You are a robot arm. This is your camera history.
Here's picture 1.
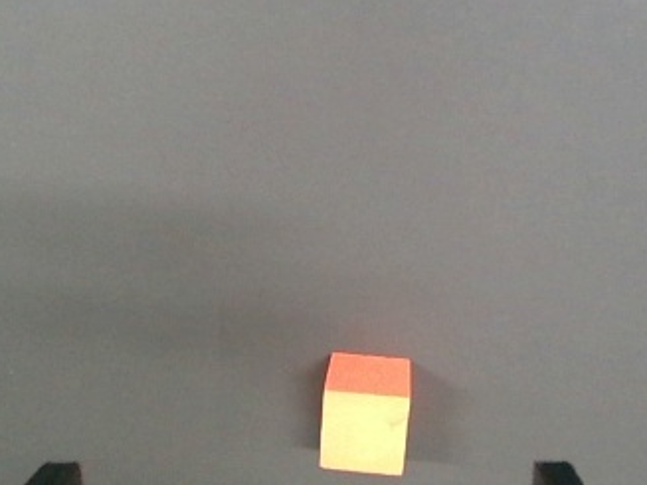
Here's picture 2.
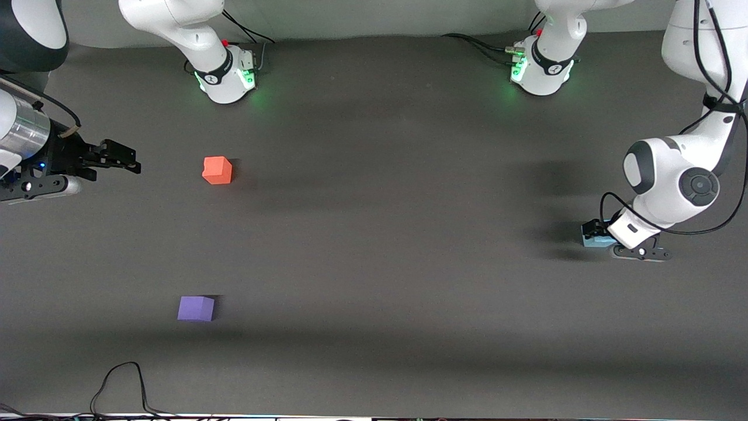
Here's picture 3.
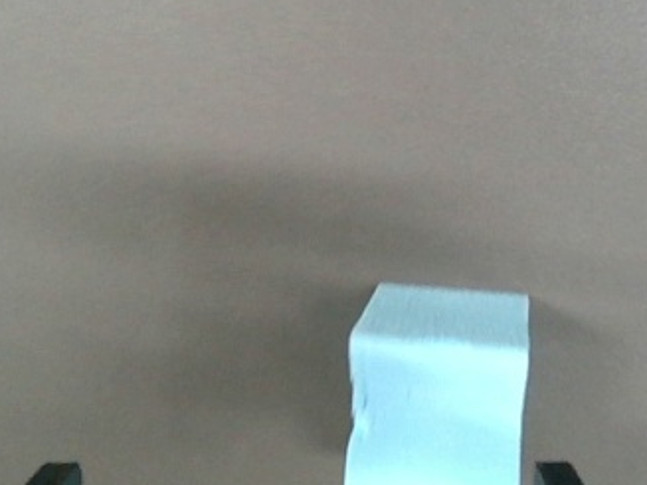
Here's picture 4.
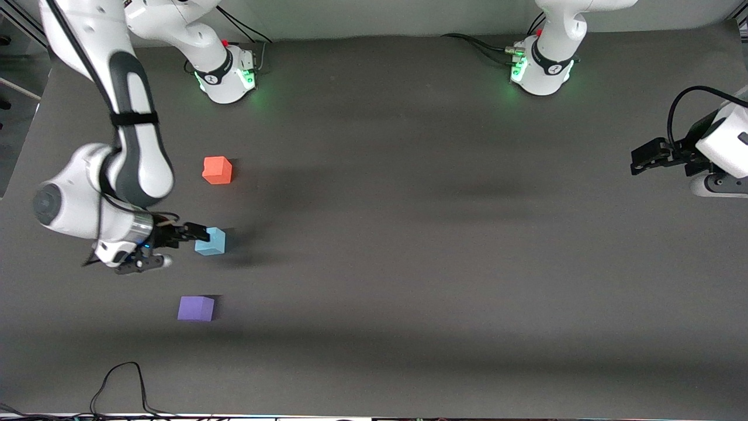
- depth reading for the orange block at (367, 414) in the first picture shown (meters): 0.533
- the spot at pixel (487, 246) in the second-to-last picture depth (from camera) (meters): 0.290
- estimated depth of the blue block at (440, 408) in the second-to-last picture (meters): 0.245
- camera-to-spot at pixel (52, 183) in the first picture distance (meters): 0.573
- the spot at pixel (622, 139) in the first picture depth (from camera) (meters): 0.520
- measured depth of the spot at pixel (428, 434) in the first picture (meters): 0.600
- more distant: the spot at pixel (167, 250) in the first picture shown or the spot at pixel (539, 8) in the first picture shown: spot at pixel (167, 250) in the first picture shown
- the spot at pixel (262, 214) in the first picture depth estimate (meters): 0.562
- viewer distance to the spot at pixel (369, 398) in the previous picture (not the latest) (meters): 0.248
